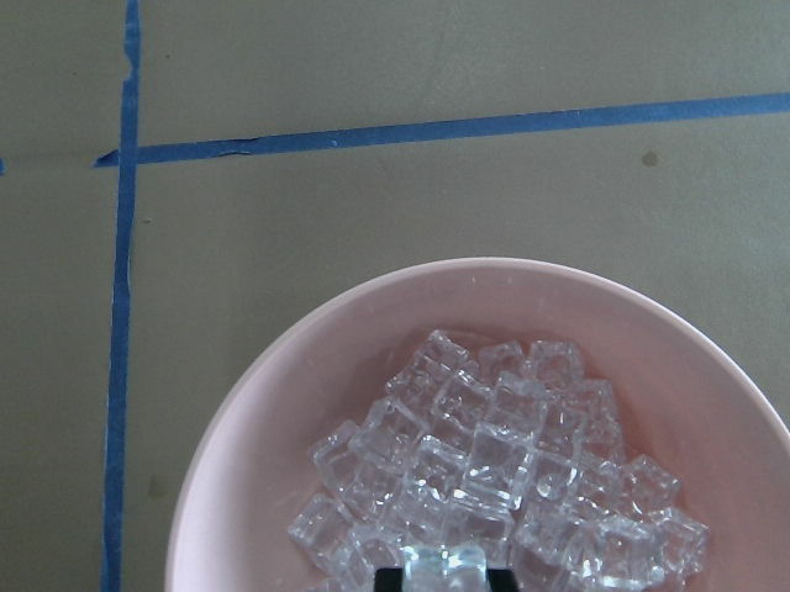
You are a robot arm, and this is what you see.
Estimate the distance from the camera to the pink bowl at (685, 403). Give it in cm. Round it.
20 cm
